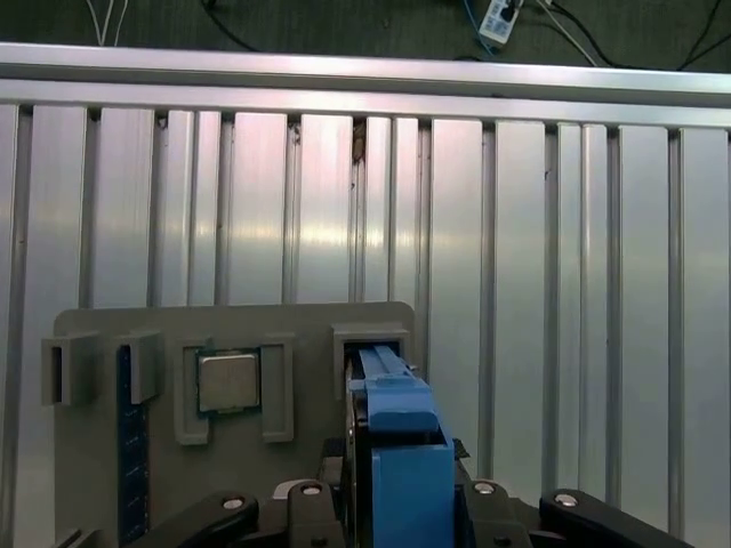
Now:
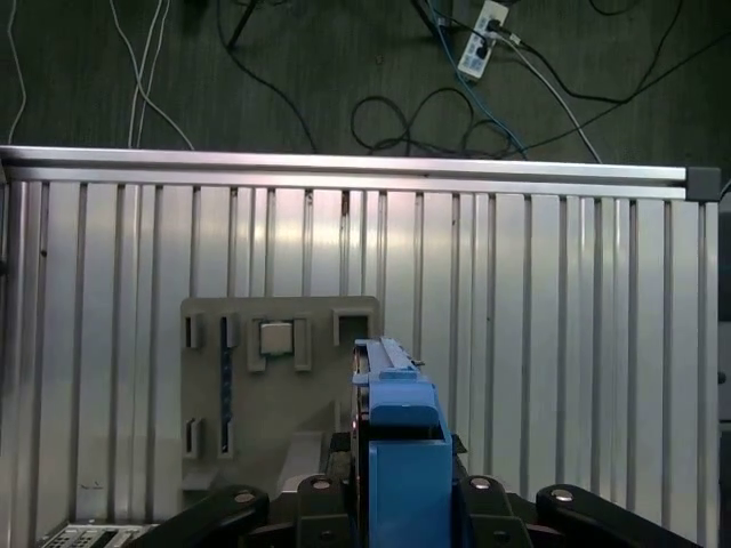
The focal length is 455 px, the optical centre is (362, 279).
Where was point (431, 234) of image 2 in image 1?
[509, 196]
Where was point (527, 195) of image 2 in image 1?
[672, 130]
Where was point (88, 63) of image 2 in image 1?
[39, 23]
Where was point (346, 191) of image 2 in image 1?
[360, 118]
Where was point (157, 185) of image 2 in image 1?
[22, 105]
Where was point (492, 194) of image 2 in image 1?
[613, 127]
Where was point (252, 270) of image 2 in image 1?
[191, 257]
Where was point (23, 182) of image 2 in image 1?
out of view
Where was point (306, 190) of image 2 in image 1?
[289, 115]
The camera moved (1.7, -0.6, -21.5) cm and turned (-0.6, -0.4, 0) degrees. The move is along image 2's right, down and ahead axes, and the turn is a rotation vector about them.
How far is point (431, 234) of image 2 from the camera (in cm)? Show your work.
Match in image 1: (509, 196)
Lens distortion: small
Corrected for the turn = (509, 196) rotated by (0.6, 0.4, 0) degrees = (513, 191)
Shift in x = 513 - 431 = 82 px
Pixels from centre = 513 - 362 = 151 px
Depth = (focal length * move right - pixels from centre * move ahead) / shift = (455 * 1.7 - 151 * (-21.5)) / 82 = (773.5 - (-3246.5)) / 82 = 4020 / 82 = 49.0 cm
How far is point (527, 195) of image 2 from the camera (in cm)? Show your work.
Match in image 1: (672, 130)
Lens distortion: small
Corrected for the turn = (672, 130) rotated by (0.6, 0.4, 0) degrees = (678, 124)
Shift in x = 678 - 527 = 151 px
Pixels from centre = 678 - 362 = 316 px
Depth = (focal length * move right - pixels from centre * move ahead) / shift = (455 * 1.7 - 316 * (-21.5)) / 151 = (773.5 - (-6794)) / 151 = 7567.5 / 151 = 50.1 cm
